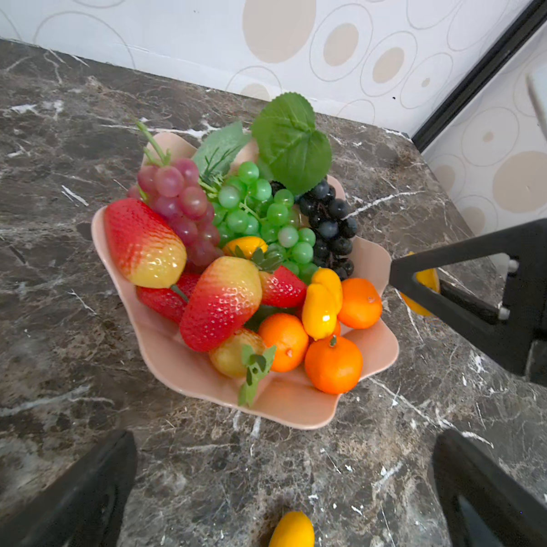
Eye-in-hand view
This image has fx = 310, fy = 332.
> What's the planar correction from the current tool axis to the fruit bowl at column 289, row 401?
right 0.5 centimeters / down 7.7 centimeters
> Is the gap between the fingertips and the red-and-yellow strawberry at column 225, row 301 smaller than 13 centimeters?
yes
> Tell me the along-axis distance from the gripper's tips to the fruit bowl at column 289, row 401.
8.7 centimeters
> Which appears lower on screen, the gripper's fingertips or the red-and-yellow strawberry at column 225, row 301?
the gripper's fingertips
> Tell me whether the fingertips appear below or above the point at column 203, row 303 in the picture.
below
